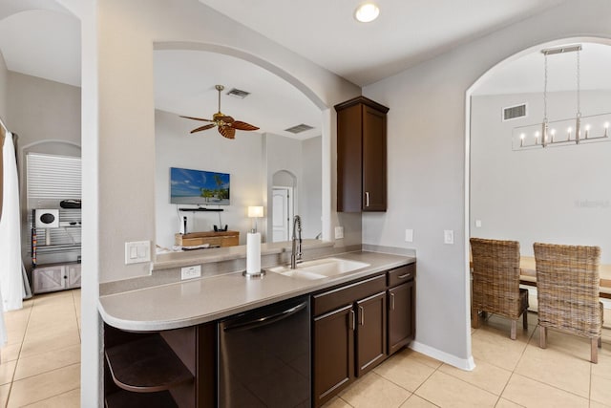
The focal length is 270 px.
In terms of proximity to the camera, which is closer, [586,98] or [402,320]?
[402,320]

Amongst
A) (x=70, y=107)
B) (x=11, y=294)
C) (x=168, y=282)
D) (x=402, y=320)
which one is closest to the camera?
(x=168, y=282)

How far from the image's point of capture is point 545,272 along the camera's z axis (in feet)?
9.02

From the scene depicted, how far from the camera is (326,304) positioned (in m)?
1.85

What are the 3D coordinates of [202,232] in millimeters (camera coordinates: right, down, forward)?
(-2185, 610, 5844)

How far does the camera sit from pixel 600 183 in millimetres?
3936

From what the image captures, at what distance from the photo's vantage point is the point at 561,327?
106 inches

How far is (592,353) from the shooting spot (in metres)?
2.48

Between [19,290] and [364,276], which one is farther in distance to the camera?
[19,290]

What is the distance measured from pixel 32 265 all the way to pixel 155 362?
4.39m

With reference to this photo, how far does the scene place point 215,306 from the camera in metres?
1.37

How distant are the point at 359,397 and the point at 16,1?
3.51m

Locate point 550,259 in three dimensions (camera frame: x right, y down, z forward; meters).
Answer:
(2.42, 0.55, 2.71)

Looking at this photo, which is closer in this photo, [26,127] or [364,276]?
[364,276]

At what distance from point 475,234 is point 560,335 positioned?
2293 millimetres

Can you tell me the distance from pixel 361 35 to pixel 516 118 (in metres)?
3.87

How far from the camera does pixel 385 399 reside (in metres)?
2.02

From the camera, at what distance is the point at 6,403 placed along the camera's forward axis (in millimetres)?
1958

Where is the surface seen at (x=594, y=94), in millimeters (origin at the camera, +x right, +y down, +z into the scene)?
(4270, -1623, 4059)

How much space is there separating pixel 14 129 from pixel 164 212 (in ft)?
8.01

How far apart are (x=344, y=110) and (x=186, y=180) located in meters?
4.11

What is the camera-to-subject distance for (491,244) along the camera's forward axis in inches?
120

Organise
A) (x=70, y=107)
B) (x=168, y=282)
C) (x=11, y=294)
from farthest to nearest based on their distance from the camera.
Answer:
(x=70, y=107) > (x=11, y=294) > (x=168, y=282)
